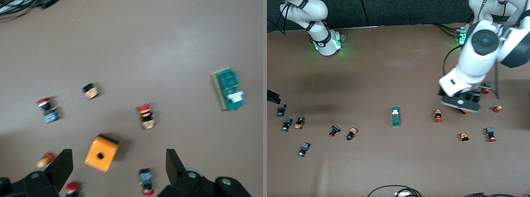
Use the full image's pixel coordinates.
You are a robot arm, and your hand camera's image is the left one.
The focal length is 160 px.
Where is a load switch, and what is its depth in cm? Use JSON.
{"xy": [229, 88], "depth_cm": 45.5}
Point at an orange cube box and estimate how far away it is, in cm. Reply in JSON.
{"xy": [100, 153], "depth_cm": 47.9}
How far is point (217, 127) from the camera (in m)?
0.503
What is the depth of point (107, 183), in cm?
54.6
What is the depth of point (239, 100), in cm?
45.5
